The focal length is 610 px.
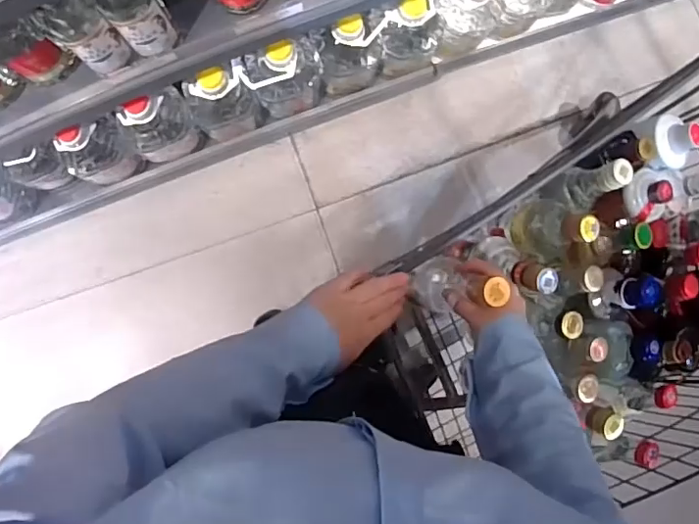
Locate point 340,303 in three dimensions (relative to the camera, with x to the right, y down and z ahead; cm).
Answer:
(-0.8, 3.9, 56.4)

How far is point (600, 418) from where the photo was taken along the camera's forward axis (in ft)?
2.075

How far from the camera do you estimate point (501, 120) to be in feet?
4.326

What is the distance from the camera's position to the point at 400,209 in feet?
4.207

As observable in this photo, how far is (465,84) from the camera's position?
4.405ft

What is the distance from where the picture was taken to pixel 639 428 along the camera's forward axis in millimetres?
709

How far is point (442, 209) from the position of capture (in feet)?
4.287

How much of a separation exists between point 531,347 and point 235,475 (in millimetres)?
403

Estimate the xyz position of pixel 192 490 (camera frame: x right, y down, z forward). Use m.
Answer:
(-0.059, 0.094, 0.227)

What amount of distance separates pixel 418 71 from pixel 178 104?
1.546ft

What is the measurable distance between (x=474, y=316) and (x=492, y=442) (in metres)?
0.141

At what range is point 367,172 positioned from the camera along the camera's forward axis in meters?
1.300

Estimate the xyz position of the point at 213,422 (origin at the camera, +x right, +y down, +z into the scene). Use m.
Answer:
(-0.087, 0.108, 0.386)

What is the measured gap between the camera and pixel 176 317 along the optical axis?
4.205 feet

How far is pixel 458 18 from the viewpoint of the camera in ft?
3.345
